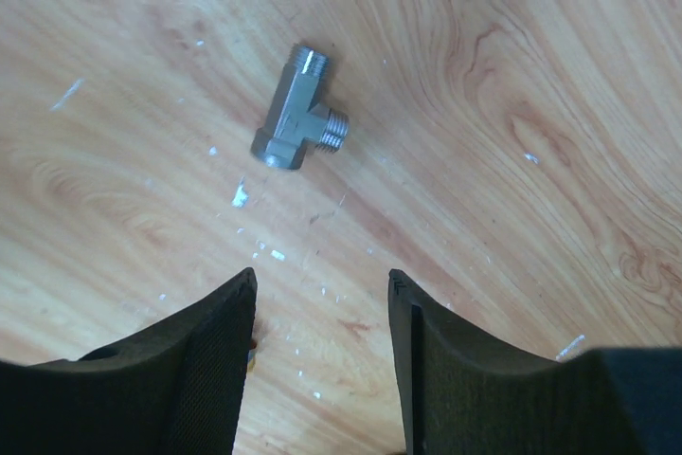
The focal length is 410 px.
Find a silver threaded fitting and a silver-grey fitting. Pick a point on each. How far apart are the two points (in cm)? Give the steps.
Silver threaded fitting: at (312, 61), depth: about 17.5 cm
Silver-grey fitting: at (303, 125), depth: about 18.4 cm
Offset in the image plane: about 2.6 cm
Depth offset = 18.4 - 17.5 = 0.9 cm
Straight-line distance = sqrt(offset in the image plane^2 + depth offset^2) = sqrt(2.6^2 + 0.9^2) = 2.8 cm
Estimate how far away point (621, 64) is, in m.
0.199
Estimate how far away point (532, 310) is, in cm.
27.4
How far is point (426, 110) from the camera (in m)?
0.205
